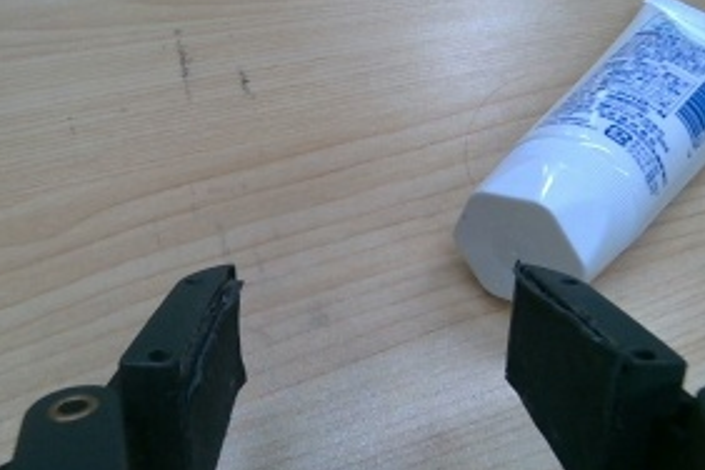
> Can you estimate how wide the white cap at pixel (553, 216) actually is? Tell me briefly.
To grasp the white cap at pixel (553, 216), the gripper must open about 4.5 cm.
